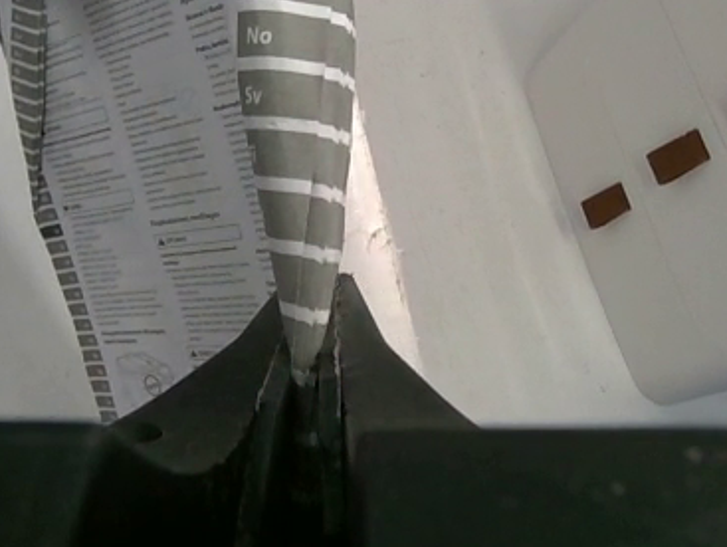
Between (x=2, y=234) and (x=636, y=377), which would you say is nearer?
(x=2, y=234)

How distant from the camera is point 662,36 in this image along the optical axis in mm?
460

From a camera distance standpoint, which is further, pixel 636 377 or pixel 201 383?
pixel 636 377

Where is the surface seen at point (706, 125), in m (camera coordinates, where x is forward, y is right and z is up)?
(0.444, 0.198, 0.085)

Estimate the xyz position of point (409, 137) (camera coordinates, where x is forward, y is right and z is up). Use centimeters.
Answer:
(55.3, 3.3, 9.8)

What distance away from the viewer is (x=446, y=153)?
1.833 feet

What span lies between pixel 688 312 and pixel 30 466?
499 millimetres

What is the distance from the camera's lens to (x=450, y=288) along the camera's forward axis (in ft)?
1.725

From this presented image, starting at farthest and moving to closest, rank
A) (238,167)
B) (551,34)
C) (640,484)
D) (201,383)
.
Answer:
1. (551,34)
2. (238,167)
3. (201,383)
4. (640,484)

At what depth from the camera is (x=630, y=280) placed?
52.7 centimetres

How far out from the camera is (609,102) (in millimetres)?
514

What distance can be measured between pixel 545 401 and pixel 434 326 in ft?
0.293

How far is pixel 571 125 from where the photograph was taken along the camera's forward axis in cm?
55.3

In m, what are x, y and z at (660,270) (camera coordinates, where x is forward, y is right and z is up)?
(0.501, 0.191, 0.002)

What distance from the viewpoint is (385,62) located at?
56.7 centimetres

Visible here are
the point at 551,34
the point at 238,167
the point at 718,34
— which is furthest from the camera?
the point at 551,34

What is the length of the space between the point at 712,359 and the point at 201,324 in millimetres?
369

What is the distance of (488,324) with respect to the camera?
526 mm

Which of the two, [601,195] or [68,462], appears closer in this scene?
[68,462]

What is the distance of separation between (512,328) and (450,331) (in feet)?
0.151

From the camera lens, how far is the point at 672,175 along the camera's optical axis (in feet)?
1.540

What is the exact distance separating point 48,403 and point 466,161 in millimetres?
320

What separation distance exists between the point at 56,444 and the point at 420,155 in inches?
20.56
